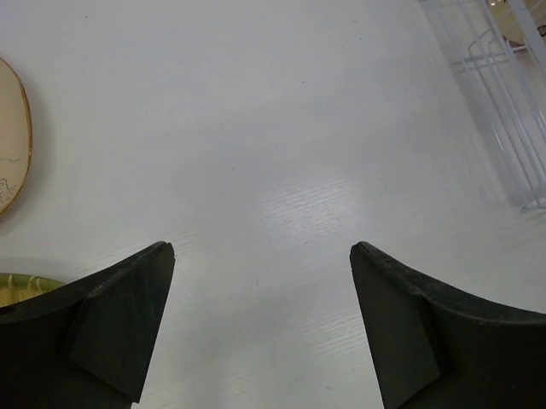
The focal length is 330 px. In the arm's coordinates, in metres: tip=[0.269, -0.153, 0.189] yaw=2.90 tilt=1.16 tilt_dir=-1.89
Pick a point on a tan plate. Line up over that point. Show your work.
Tan plate: at (15, 125)
Where the gripper would land: (238, 273)
Error right in the image ~ -0.202 m
Error up in the image ~ 0.124 m
Image right, in the arm's axes = (cos(yaw), sin(yaw)) = (cos(2.90), sin(2.90)) = (-0.971, 0.239)
Image up, in the arm's axes = (-sin(yaw), cos(yaw)) = (-0.239, -0.971)
Move = error right * image right + error up * image up = -0.202 * (-0.971, 0.239) + 0.124 * (-0.239, -0.971) = (0.167, -0.169) m
New position = tip + move = (0.269, -0.153) + (0.167, -0.169) = (0.436, -0.322) m
Distance to move = sqrt(0.167**2 + (-0.169)**2) = 0.238 m
Lined up before moving (within 0.02 m)? 0.238 >= 0.02, so no
